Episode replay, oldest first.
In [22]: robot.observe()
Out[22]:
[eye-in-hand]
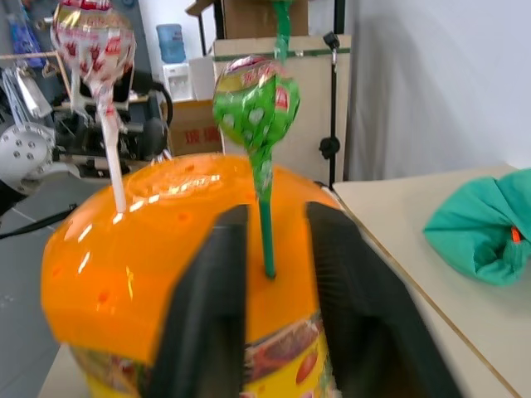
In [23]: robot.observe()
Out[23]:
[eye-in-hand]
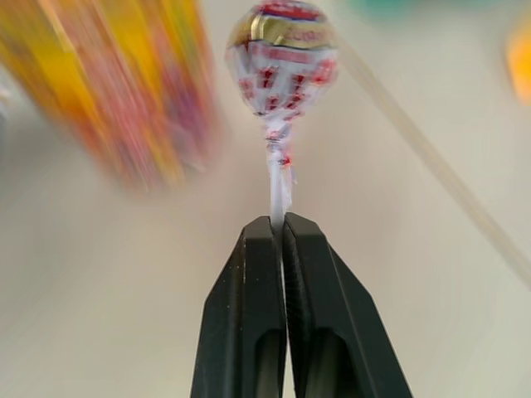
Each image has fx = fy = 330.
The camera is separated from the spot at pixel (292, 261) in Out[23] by three inches.
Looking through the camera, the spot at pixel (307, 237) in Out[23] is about three inches away.
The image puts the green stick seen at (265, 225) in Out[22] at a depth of four inches.
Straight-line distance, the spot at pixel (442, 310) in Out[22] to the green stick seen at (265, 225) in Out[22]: thirteen inches.
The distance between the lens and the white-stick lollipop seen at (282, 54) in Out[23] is four inches.
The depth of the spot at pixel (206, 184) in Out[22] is seven inches.
